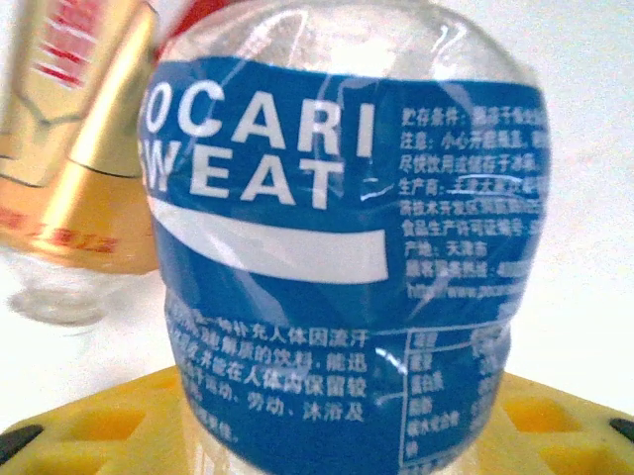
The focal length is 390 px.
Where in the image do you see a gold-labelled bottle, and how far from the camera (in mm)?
(74, 148), 116 mm

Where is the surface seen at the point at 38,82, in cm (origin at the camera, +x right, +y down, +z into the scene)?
(-8.3, -4.6, 11.5)

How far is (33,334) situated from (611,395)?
23.5 centimetres

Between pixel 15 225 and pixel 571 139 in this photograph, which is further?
pixel 571 139

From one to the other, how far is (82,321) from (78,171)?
0.066 m

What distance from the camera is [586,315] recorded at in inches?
6.52

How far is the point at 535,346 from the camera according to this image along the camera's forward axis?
168 millimetres

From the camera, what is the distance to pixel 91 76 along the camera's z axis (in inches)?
4.46

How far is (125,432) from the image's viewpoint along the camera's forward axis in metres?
0.067

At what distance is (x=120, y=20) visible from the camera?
0.111 m

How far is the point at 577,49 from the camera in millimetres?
159

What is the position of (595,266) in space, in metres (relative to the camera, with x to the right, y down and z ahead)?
(0.118, 0.013, 0.164)

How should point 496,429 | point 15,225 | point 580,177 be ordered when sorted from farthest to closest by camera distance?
point 580,177 > point 15,225 > point 496,429

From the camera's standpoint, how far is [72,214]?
120 mm

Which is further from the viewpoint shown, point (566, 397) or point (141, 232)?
point (141, 232)

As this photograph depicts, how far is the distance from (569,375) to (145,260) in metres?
0.182

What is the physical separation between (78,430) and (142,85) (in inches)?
3.67

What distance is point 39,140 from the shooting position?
11.6cm

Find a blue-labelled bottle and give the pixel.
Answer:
(337, 257)
